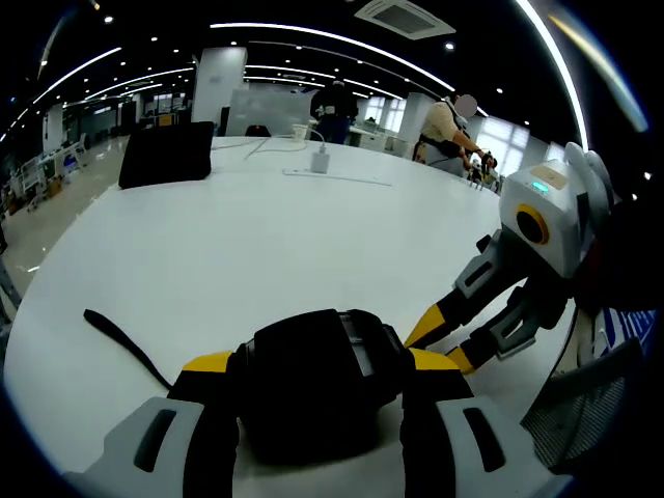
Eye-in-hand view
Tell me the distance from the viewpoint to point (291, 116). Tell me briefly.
Depth: 1.014 meters.
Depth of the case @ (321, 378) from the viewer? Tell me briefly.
Depth: 0.073 meters.
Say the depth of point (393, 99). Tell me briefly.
That's 5.080 meters.
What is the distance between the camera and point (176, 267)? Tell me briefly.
I'd say 0.194 meters.
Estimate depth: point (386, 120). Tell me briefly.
Depth: 5.291 meters.
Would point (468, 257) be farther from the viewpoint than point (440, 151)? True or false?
False
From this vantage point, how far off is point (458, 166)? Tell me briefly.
Point (458, 166) sits about 1.384 meters away.
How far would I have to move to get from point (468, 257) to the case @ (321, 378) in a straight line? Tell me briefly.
0.374 meters or so.
